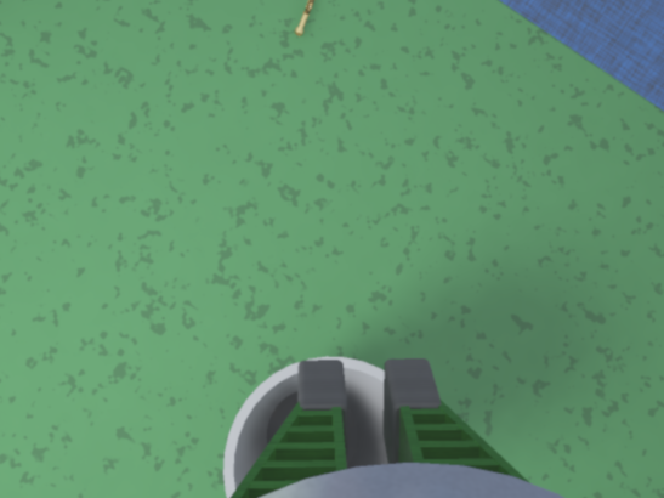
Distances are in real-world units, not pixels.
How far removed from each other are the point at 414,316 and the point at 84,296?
15.1 centimetres

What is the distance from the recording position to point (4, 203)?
34.2 cm

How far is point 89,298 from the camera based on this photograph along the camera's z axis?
33.9 cm

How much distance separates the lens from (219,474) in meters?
0.332

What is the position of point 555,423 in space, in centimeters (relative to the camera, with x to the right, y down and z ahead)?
(10.0, 7.8, 34.8)

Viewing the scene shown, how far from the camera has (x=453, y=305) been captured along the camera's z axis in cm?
35.3

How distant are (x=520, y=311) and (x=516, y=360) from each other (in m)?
0.022

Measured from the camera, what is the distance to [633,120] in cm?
37.4

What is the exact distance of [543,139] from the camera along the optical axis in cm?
36.9

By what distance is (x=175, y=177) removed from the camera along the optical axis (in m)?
0.351

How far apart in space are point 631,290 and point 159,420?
225 mm

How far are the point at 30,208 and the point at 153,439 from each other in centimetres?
11.9

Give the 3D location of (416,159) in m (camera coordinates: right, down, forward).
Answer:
(0.041, -0.043, 0.362)

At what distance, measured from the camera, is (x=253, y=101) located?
0.359 m
